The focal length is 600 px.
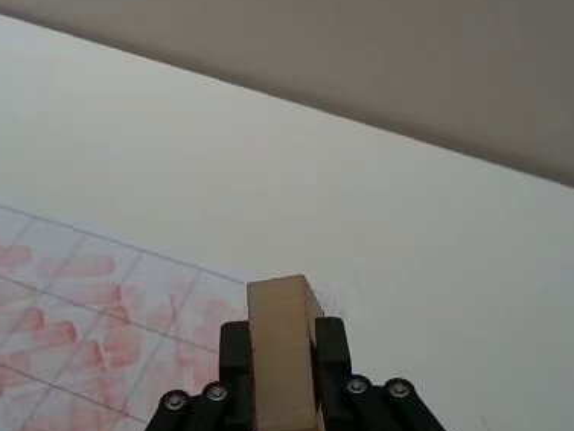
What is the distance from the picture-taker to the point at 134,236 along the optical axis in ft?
1.00

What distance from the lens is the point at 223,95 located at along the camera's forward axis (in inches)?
14.68

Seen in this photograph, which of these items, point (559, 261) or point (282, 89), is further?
point (282, 89)

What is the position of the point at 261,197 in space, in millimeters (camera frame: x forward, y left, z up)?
(322, 14, 10)

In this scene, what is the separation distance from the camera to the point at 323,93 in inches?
14.72

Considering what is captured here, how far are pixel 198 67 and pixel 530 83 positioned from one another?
21.2 centimetres

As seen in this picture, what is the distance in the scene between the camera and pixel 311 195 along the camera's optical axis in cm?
32.2

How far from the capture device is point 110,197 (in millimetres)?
320

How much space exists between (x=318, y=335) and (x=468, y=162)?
8.06 inches

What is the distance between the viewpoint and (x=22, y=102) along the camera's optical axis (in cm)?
36.4

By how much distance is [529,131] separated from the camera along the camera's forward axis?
1.080 feet

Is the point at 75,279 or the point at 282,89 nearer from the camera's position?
the point at 75,279

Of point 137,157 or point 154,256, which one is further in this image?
point 137,157

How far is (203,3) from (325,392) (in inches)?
11.33

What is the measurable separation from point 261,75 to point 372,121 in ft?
0.26

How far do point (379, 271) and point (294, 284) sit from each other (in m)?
0.13

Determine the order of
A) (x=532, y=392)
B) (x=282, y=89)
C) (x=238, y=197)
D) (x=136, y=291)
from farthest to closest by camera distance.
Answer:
(x=282, y=89) > (x=238, y=197) > (x=136, y=291) > (x=532, y=392)

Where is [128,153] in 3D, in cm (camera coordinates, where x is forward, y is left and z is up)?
(34.0, 9.1, 3.6)

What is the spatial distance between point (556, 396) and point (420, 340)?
59mm

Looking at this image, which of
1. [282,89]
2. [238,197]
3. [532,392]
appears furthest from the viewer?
[282,89]

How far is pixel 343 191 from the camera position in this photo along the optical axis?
0.32 metres

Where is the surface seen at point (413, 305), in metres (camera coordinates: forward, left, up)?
(0.282, -0.058, -0.041)

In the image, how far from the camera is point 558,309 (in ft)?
0.92
